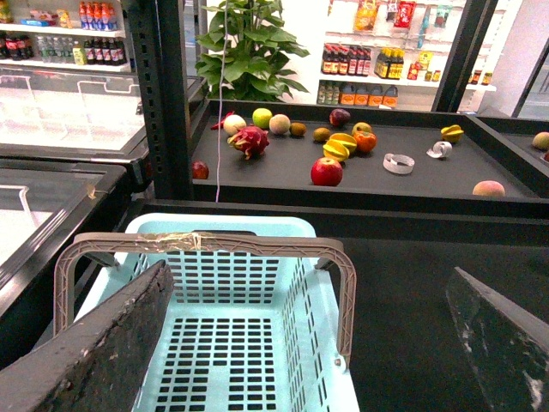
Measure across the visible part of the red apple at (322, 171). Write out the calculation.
True size ≈ 9.7 cm
Endpoints: (310, 171), (342, 171)
Size in pixels = 342 − 310 = 32 px
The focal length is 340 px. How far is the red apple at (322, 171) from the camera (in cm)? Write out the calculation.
Depth = focal length × true size ÷ size in pixels = 340 × 9.7 ÷ 32 = 103.1 cm
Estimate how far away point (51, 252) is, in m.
0.52
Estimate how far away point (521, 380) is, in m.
0.07
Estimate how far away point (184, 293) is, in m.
0.62
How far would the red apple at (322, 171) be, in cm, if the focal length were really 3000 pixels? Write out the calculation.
Depth = focal length × true size ÷ size in pixels = 3000 × 9.7 ÷ 32 = 909.4 cm
